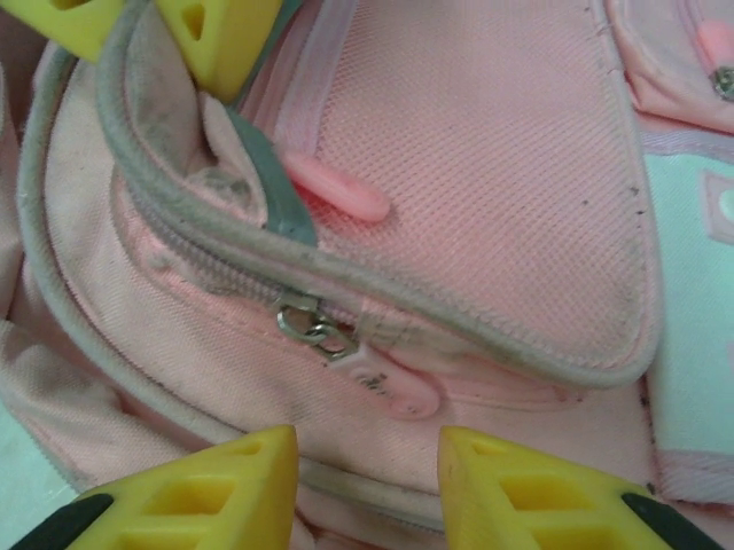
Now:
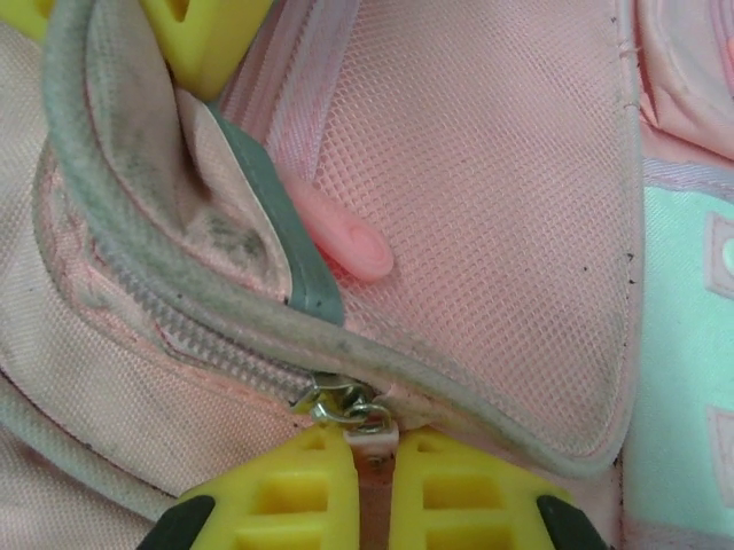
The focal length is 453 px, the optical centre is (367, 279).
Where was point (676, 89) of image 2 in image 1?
[651, 74]
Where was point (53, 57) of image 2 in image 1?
moved
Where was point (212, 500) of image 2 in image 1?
on the gripper
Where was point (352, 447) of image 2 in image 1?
moved
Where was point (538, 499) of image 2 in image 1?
on the gripper
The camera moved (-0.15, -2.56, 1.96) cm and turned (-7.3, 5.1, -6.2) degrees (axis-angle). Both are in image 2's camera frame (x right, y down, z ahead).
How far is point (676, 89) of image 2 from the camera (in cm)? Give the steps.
Same point in image 1: (651, 74)
Lens distortion: small
Without the rotation = (651, 74) rotated by (7.3, -5.1, 6.2) degrees = (636, 45)
Shift in y = 45 - 89 = -44 px
Pixels from centre = 45 - 279 = -234 px
Depth = (focal length * move down - pixels from centre * move ahead) / shift = (453 * (-2.56) - (-234) * 1.96) / (-44) = (-1159.68 - (-458.64)) / (-44) = -701.04 / (-44) = 15.9 cm
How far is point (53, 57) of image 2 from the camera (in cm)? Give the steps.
Same point in image 1: it moved, so can't triangulate
Depth by eye ≈ 6.5 cm
